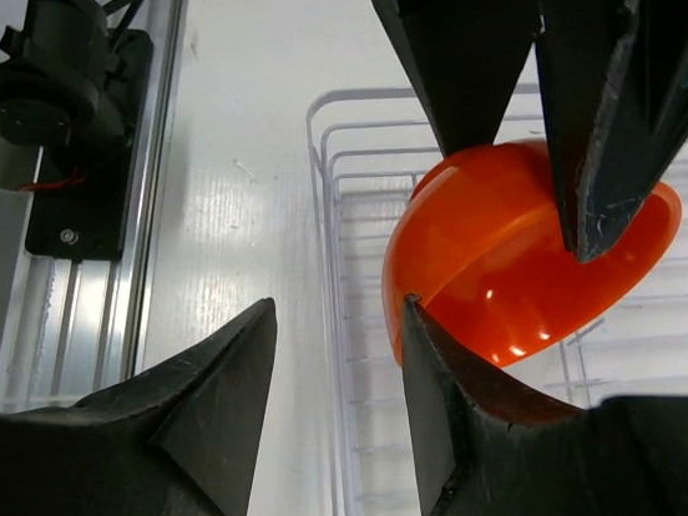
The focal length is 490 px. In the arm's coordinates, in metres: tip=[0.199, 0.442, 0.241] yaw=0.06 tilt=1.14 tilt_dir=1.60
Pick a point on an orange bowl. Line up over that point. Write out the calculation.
Orange bowl: at (475, 247)
Going straight down, the gripper lands at: (331, 356)
Error right in the image ≈ 0.037 m
Error up in the image ≈ 0.015 m
Image right, in the arm's axes = (cos(yaw), sin(yaw)) = (cos(0.06), sin(0.06)) = (0.998, 0.060)
Image up, in the arm's axes = (-sin(yaw), cos(yaw)) = (-0.060, 0.998)
Move = error right × image right + error up × image up = 0.037 × (0.998, 0.060) + 0.015 × (-0.060, 0.998) = (0.036, 0.017) m
New position = tip + move = (0.199, 0.442) + (0.036, 0.017) = (0.235, 0.459) m
Distance to move = √(0.036² + 0.017²) = 0.040 m
Already lined up (within 0.02 m)? 0.040 ≥ 0.02, so no
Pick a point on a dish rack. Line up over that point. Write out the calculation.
Dish rack: at (672, 338)
Going straight down, the gripper lands at: (331, 356)
Error right in the image ≈ 0.268 m
Error up in the image ≈ 0.014 m
Image right, in the arm's axes = (cos(yaw), sin(yaw)) = (cos(0.06), sin(0.06)) = (0.998, 0.060)
Image up, in the arm's axes = (-sin(yaw), cos(yaw)) = (-0.060, 0.998)
Move = error right × image right + error up × image up = 0.268 × (0.998, 0.060) + 0.014 × (-0.060, 0.998) = (0.267, 0.030) m
New position = tip + move = (0.199, 0.442) + (0.267, 0.030) = (0.466, 0.472) m
Distance to move = √(0.267² + 0.030²) = 0.269 m
Already lined up (within 0.02 m)? 0.269 ≥ 0.02, so no
